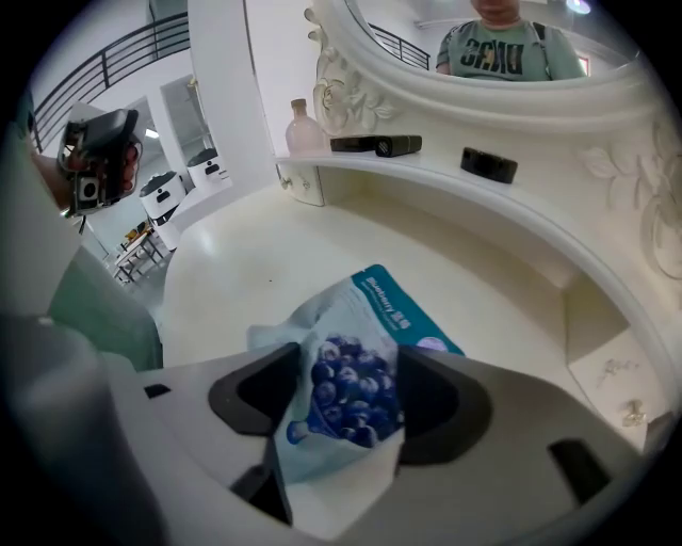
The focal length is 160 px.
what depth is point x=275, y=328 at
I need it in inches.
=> 5.1 inches.
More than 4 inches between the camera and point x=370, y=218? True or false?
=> True.
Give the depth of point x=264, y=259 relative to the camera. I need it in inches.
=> 7.8 inches.
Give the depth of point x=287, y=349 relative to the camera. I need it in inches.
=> 3.2 inches.
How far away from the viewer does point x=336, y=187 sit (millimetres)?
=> 274 millimetres.
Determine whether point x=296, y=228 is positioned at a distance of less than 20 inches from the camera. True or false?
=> True.
